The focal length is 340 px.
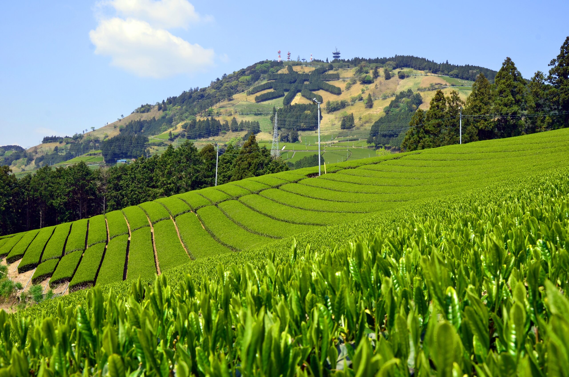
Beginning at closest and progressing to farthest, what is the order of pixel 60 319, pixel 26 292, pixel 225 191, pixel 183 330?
pixel 183 330 → pixel 60 319 → pixel 26 292 → pixel 225 191

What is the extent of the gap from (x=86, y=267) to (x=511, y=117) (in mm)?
48907

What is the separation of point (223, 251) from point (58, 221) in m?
42.0

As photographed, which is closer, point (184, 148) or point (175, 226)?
point (175, 226)

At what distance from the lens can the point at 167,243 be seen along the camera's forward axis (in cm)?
2261

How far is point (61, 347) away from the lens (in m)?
1.61

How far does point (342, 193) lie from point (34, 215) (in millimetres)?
46835

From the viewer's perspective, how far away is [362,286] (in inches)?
74.4

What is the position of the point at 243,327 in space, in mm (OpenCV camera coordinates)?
(-174, 583, 1434)

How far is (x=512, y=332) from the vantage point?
1.17m

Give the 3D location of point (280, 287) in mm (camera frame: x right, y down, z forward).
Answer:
(-25, 594, 2059)

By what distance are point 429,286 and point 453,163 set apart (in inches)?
1178

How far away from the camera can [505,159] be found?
82.5ft

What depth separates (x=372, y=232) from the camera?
16.0 feet

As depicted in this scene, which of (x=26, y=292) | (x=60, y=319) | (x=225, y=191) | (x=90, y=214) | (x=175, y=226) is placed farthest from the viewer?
(x=90, y=214)

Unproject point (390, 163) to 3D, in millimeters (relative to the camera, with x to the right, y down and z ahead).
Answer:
(10207, -2357, 32844)

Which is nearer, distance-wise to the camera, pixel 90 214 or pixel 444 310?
pixel 444 310

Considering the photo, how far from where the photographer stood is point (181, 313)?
5.28 ft

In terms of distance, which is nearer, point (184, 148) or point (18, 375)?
point (18, 375)

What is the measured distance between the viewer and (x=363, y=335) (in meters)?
1.39

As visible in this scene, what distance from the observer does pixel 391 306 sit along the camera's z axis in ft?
4.71

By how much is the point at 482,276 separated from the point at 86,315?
2.20m

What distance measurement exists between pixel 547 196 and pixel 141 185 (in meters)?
55.8
